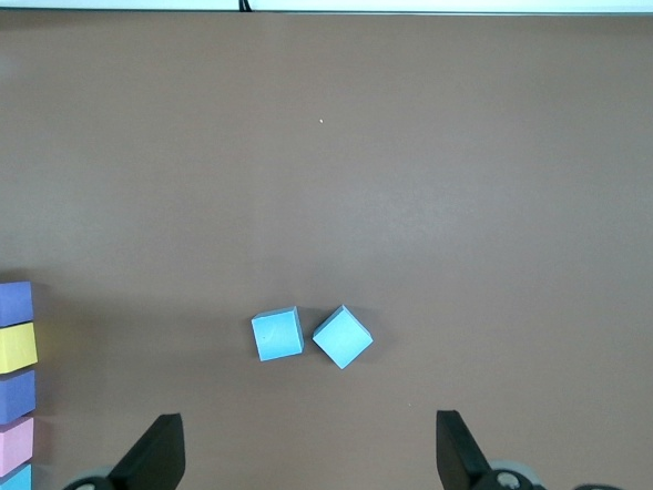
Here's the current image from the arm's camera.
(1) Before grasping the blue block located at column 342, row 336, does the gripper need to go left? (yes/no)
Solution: no
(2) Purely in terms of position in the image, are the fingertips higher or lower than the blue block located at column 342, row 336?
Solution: lower
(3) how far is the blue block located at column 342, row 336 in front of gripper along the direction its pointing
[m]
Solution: 0.431 meters
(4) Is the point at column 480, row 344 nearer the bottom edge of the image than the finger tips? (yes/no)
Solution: no
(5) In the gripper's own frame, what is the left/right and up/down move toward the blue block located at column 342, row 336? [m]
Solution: right 0.020 meters, then down 0.093 meters
